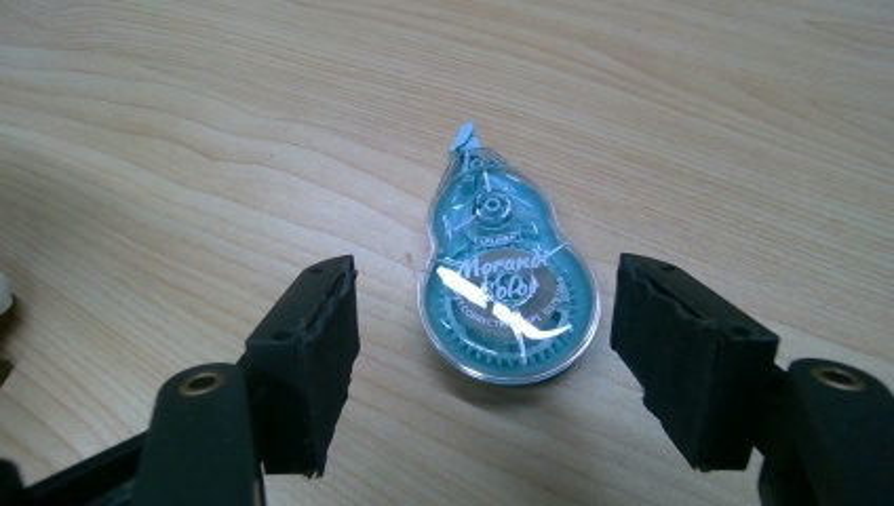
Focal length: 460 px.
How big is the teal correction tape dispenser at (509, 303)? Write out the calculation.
Real size ≈ 6.9 cm
Edge pixels: (439, 188), (552, 373)
Size in pixels = √((552 − 439)² + (373 − 188)²) = 217 px
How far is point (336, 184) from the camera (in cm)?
17.3
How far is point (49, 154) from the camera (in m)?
0.190
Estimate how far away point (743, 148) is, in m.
0.172
